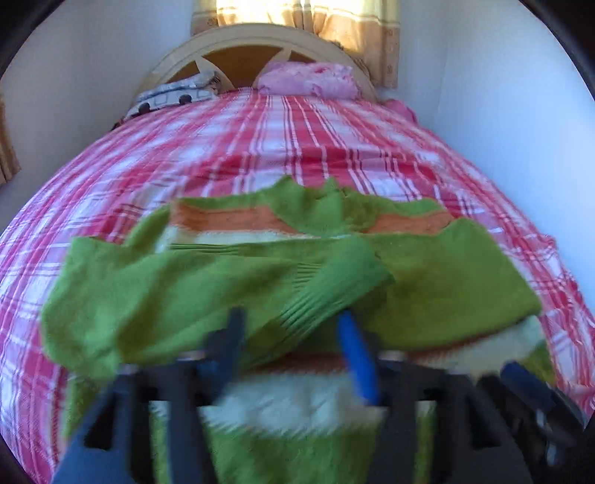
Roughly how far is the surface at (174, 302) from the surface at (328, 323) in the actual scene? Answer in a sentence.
In the real scene, the surface at (174, 302) and the surface at (328, 323) are separated by 3.7 in, point to point.
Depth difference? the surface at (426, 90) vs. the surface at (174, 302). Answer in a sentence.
Relative to the surface at (174, 302), the surface at (426, 90) is further back by 39.7 in.
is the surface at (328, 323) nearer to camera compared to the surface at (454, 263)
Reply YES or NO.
YES
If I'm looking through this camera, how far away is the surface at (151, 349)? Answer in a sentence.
The camera is separated from the surface at (151, 349) by 4.1 in.
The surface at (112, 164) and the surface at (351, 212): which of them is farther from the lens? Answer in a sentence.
Between the surface at (112, 164) and the surface at (351, 212), the object deeper in the scene is the surface at (112, 164).
